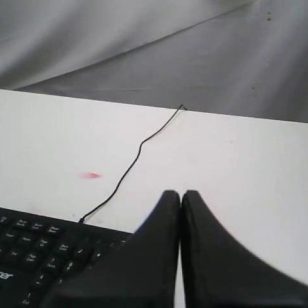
how much sideways and how much vertical for the gripper to target the keyboard at x=29, y=254
A) left by 14.1 cm and up by 13.5 cm
B) left by 14.1 cm and down by 13.5 cm
C) right by 14.1 cm and up by 13.5 cm
D) right by 14.1 cm and down by 13.5 cm
B
How far forward, along the gripper's axis, is the keyboard at x=29, y=254 from the tips of the jaws?
A) 125.9 cm
B) 14.9 cm
C) 61.9 cm
D) 30.4 cm
B
